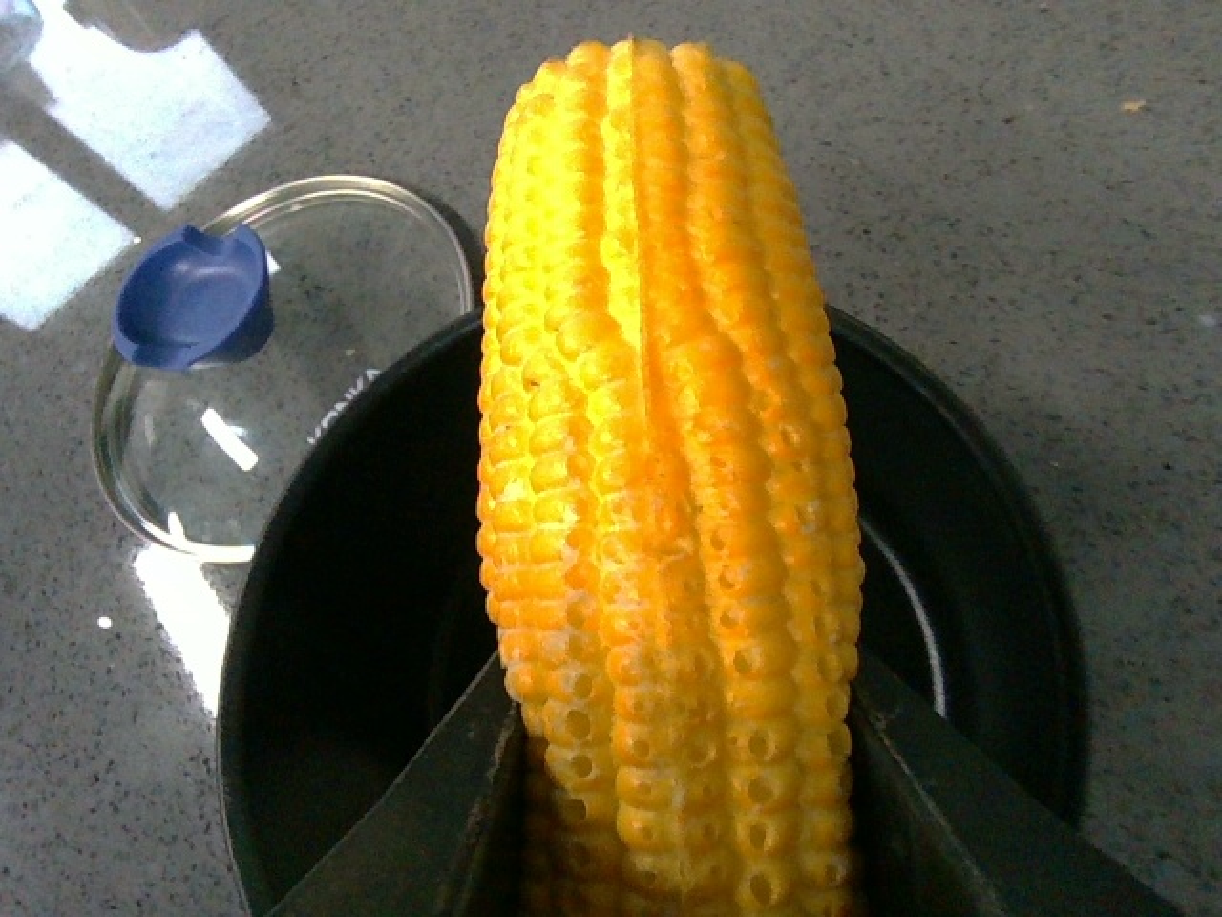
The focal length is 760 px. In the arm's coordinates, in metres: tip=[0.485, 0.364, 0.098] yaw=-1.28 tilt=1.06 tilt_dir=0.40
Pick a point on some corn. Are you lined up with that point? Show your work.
Corn: at (659, 480)
Where the gripper would land if it went straight down: (671, 638)
Error right in the picture ≈ 0.004 m
Error up in the picture ≈ 0.005 m
Picture right, in the arm's axes = (cos(yaw), sin(yaw)) = (cos(-1.28), sin(-1.28)) = (0.287, -0.958)
Picture up, in the arm's axes = (-sin(yaw), cos(yaw)) = (0.958, 0.287)
Move = error right × picture right + error up × picture up = 0.004 × (0.287, -0.958) + 0.005 × (0.958, 0.287) = (0.006, -0.002) m
Target = tip + move = (0.485, 0.364) + (0.006, -0.002) = (0.491, 0.362) m
Distance to move = √(0.006² + (-0.002)²) = 0.006 m
Lined up (within 0.02 m)? 0.006 < 0.02, so yes
